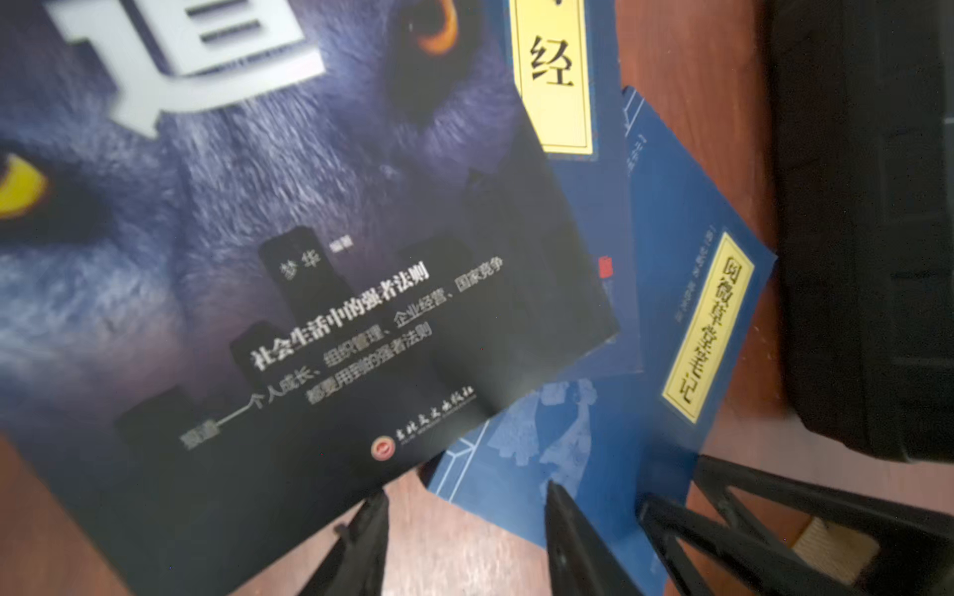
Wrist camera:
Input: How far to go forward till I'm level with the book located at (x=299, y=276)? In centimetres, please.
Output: Estimated 2.6 centimetres.
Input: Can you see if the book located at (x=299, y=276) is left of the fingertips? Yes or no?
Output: Yes
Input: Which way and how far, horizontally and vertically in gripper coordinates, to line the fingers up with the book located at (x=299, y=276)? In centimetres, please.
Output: Move 4.9 centimetres to the left and 5.2 centimetres up.
